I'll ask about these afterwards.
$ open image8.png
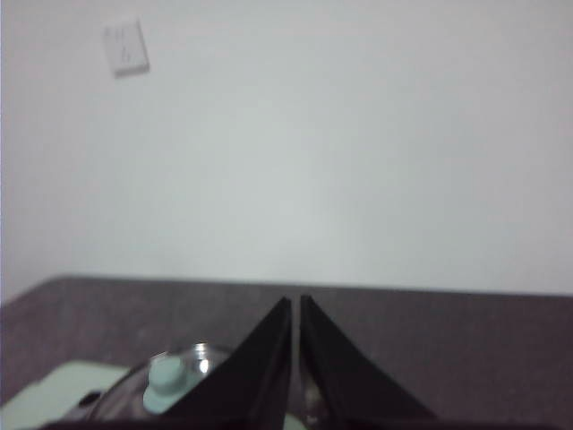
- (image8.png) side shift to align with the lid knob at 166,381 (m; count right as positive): -0.106
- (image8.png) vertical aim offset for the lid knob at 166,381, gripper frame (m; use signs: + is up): -0.179
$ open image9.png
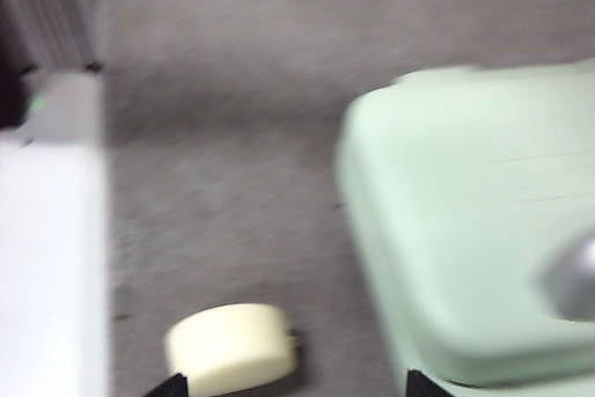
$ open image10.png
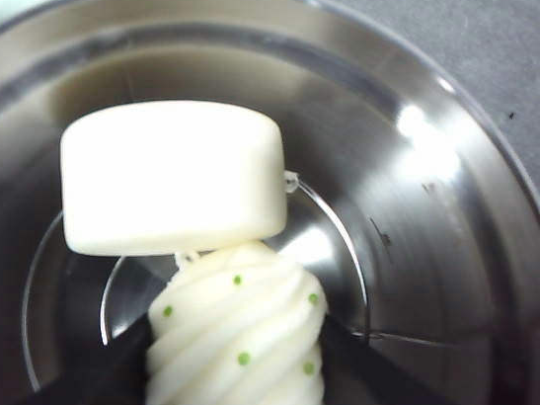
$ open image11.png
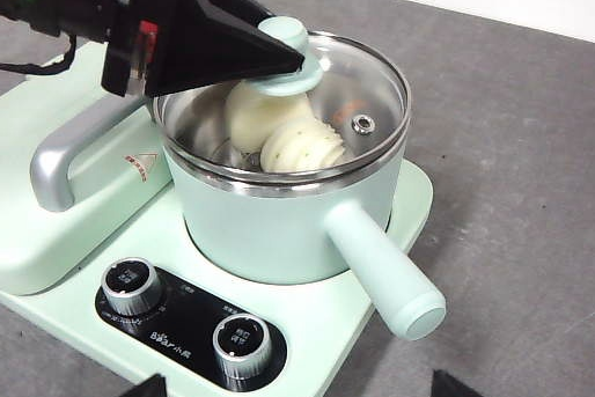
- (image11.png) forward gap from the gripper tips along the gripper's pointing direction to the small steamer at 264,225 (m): 0.182
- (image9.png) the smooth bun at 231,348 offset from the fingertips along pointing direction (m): 0.115
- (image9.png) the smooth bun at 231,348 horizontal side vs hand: left
